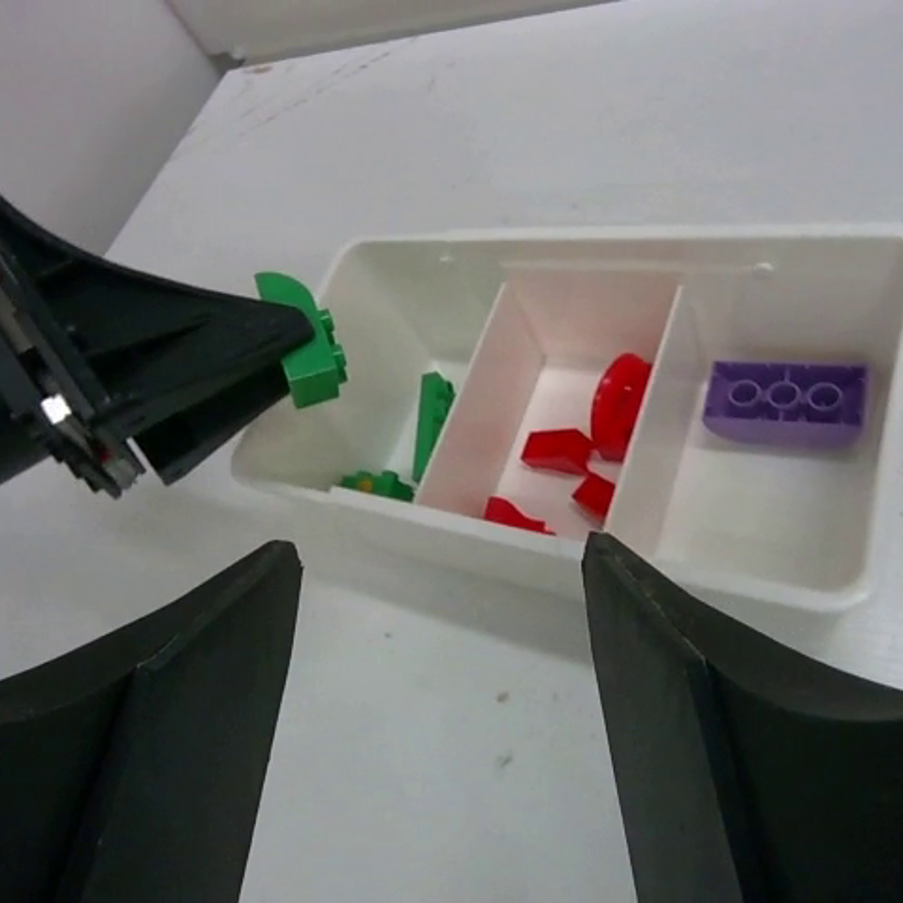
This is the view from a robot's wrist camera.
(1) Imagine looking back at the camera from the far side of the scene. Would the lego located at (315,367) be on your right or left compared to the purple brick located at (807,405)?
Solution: right
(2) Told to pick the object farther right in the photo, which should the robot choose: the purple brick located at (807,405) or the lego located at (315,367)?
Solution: the purple brick
